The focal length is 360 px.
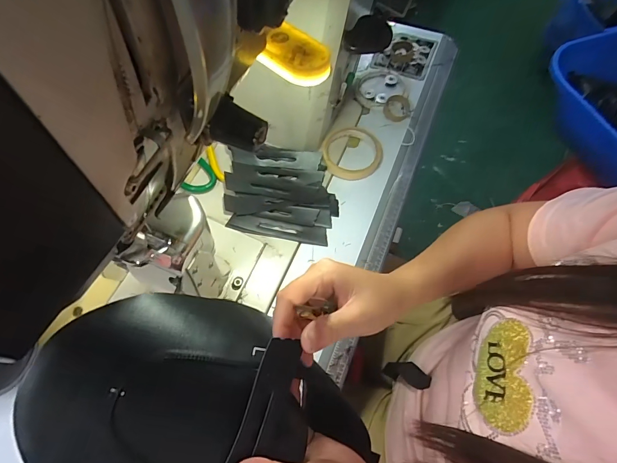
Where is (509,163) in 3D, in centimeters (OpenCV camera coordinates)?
(84.7, -28.5, 149.7)

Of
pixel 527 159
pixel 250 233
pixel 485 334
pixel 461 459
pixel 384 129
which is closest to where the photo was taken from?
pixel 461 459

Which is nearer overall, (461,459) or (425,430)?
(461,459)

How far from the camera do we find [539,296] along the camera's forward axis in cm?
27.0

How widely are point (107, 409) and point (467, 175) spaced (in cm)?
155.0

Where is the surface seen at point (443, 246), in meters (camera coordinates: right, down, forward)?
(0.145, 0.016, 0.380)

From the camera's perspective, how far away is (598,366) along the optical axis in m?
0.213

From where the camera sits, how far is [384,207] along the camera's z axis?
1.707 feet

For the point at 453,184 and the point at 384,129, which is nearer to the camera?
the point at 384,129

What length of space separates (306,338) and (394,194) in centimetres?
35.2

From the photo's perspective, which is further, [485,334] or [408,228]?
[408,228]

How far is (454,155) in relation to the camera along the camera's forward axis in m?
1.462

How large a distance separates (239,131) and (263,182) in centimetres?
33.4

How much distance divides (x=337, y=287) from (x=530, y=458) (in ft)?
0.514

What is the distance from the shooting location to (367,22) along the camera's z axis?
0.375 metres

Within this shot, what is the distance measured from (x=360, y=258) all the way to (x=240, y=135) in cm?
33.3

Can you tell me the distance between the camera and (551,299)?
0.857ft

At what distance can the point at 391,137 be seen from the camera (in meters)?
0.567

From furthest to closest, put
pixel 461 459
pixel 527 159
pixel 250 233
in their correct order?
1. pixel 527 159
2. pixel 250 233
3. pixel 461 459

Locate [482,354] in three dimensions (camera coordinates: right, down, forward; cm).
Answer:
(14.2, 10.0, 29.0)

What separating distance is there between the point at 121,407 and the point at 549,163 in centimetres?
171.7

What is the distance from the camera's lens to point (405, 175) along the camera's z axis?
54.7cm

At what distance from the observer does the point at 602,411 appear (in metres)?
0.199
